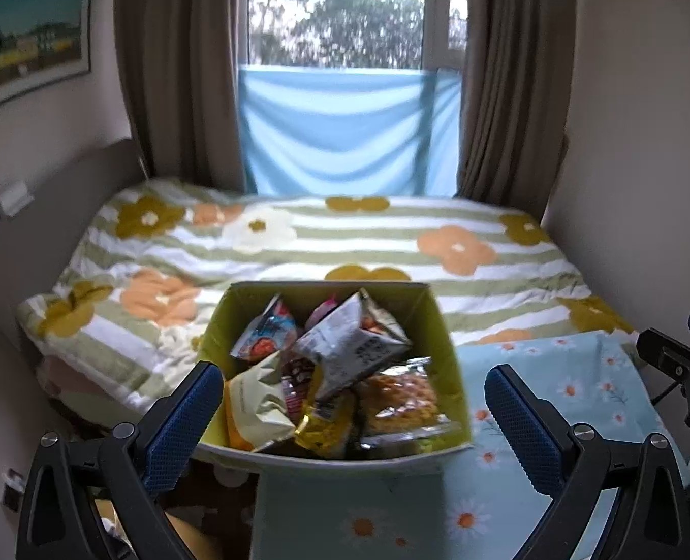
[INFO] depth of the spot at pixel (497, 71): 40.1 inches
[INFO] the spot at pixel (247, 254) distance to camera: 40.8 inches
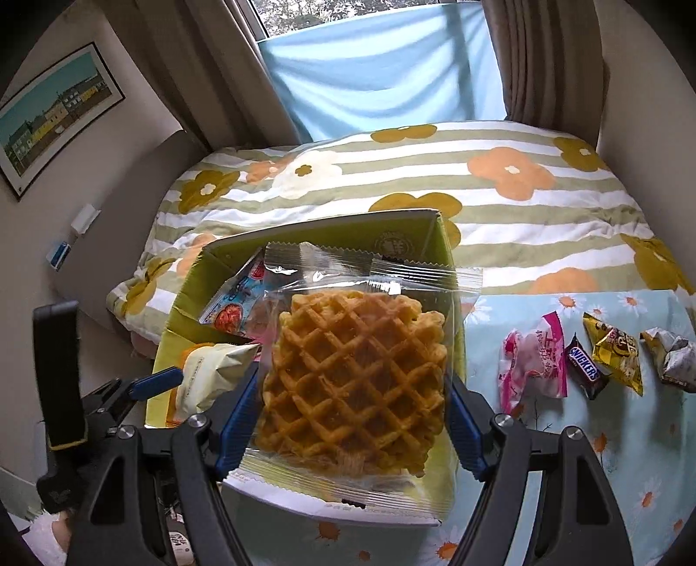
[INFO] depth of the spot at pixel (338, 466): 3.4 inches
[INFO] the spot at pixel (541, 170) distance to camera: 24.7 inches
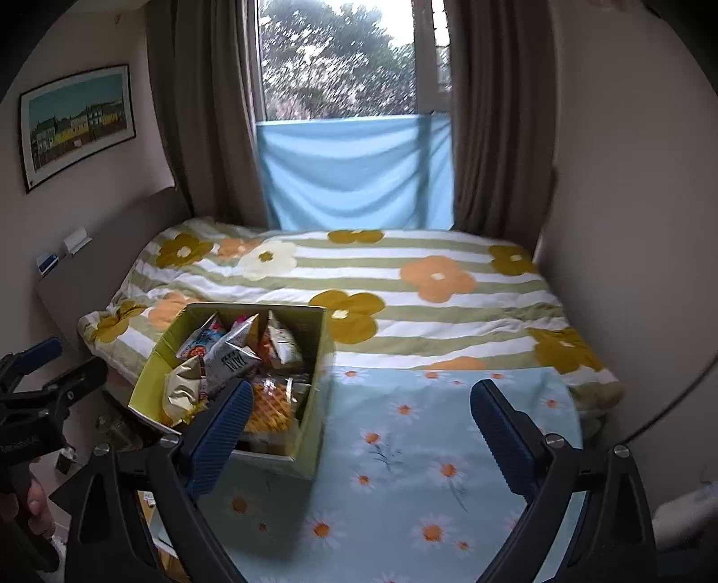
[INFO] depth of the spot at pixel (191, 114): 40.7 inches
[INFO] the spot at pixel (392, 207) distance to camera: 60.1 inches
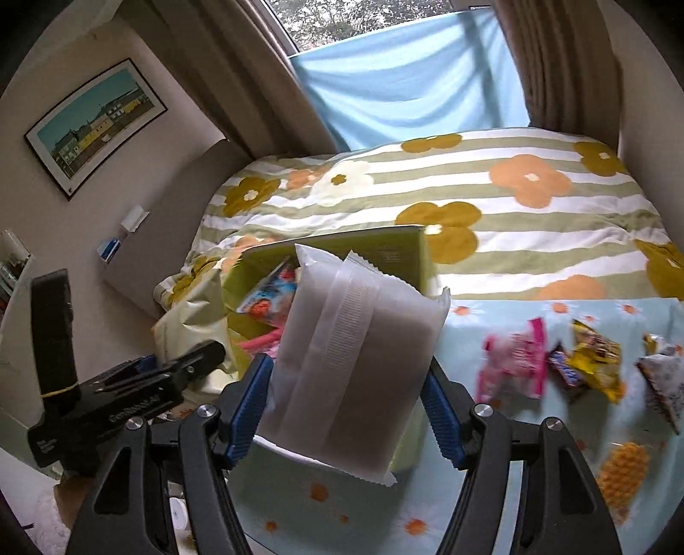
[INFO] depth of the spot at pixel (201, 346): 6.5 inches
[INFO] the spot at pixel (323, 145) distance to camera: 53.8 inches
